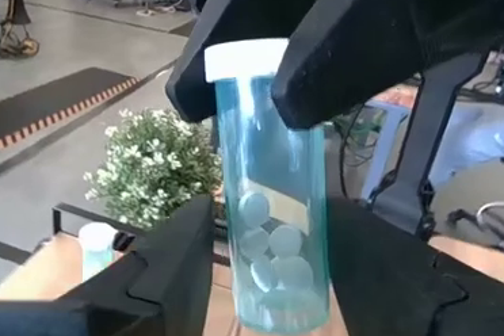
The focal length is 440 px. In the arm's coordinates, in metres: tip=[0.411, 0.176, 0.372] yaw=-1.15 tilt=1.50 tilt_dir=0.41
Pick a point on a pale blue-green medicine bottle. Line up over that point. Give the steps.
Pale blue-green medicine bottle: at (274, 218)
Going straight down, the gripper lands at: (277, 217)
Offset right in the image ~ -0.001 m
Offset up in the image ~ -0.008 m
Image right, in the arm's axes = (cos(yaw), sin(yaw)) = (cos(-1.15), sin(-1.15)) = (0.408, -0.913)
Image up, in the arm's axes = (-sin(yaw), cos(yaw)) = (0.913, 0.408)
Move = offset right * image right + offset up * image up = -0.001 * (0.408, -0.913) + (-0.008) * (0.913, 0.408) = (-0.008, -0.002) m
New position = tip + move = (0.411, 0.176) + (-0.008, -0.002) = (0.403, 0.174) m
Distance to move = sqrt((-0.008)**2 + (-0.002)**2) = 0.008 m
Lined up before the move (within 0.02 m)? 0.008 < 0.02, so yes
